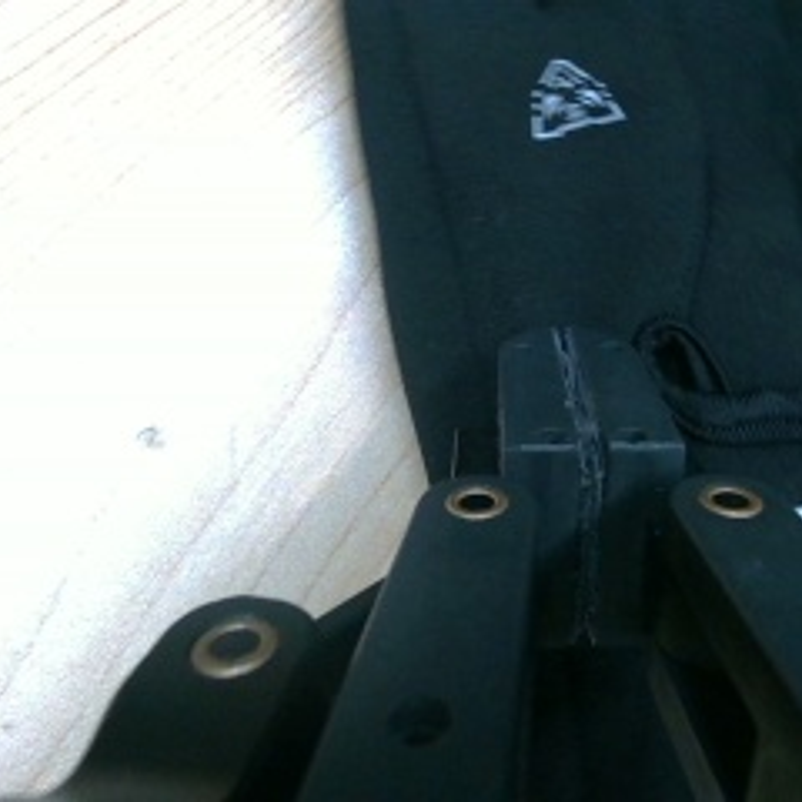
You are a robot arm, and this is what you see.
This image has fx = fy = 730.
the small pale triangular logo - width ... 1.4 centimetres
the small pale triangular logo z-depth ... 12.3 centimetres
